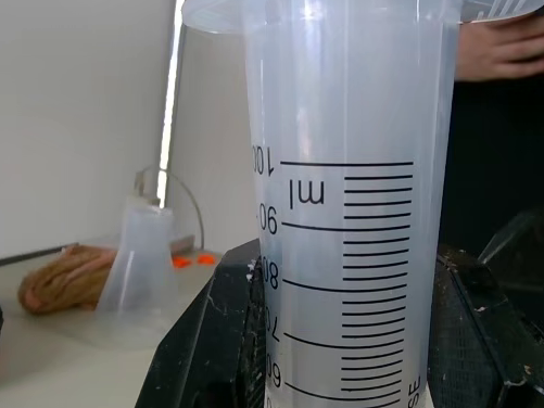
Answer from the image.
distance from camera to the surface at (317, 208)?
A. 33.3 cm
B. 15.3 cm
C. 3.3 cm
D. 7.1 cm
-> D
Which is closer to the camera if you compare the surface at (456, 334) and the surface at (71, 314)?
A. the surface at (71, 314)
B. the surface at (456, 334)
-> B
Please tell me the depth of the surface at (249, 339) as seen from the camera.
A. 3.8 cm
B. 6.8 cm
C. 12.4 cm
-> B
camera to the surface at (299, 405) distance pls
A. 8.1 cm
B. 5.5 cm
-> A
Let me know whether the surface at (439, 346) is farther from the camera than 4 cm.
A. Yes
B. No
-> A
